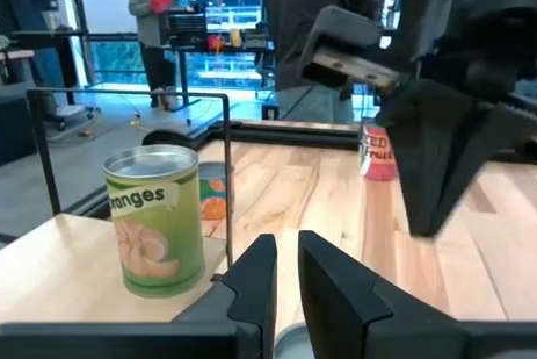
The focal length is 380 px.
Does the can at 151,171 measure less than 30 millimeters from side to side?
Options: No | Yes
No
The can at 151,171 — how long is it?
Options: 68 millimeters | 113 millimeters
113 millimeters
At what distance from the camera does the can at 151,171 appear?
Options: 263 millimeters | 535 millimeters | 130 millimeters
263 millimeters
